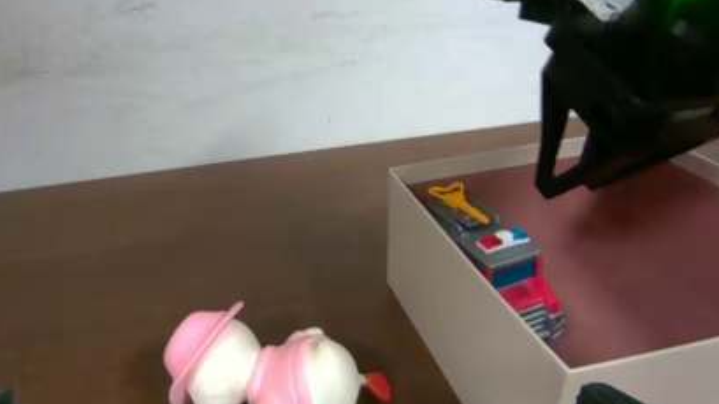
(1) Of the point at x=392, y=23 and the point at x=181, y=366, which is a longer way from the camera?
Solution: the point at x=392, y=23
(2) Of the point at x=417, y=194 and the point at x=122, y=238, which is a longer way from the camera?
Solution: the point at x=122, y=238
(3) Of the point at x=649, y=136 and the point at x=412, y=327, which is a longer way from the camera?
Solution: the point at x=412, y=327
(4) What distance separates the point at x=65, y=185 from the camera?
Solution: ~0.578 m
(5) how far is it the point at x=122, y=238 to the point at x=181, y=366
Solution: ~0.235 m
